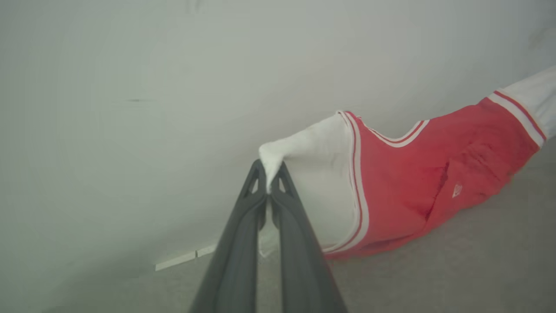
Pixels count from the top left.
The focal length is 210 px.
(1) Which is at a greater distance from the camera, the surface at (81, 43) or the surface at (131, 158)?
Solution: The surface at (131, 158).
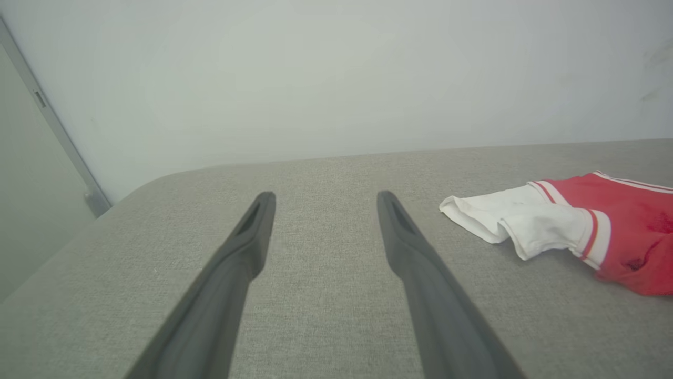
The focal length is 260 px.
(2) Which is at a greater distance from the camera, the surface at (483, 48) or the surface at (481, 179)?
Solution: The surface at (483, 48).
